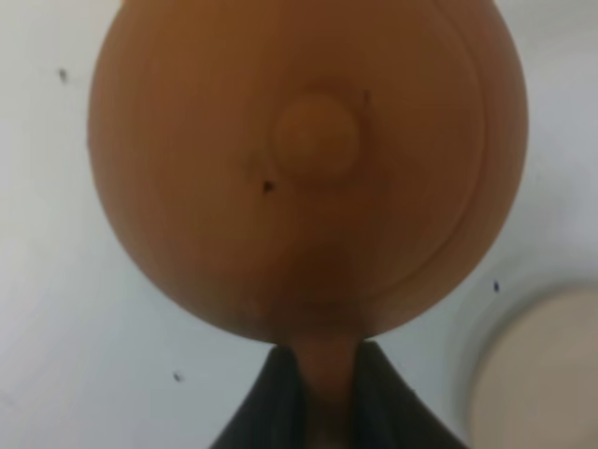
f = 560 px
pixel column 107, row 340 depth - 8.9 inches
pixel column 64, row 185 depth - 8.5 inches
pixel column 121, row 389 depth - 9.0 inches
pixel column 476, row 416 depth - 10.1 inches
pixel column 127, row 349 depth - 8.9 inches
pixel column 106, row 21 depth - 8.4 inches
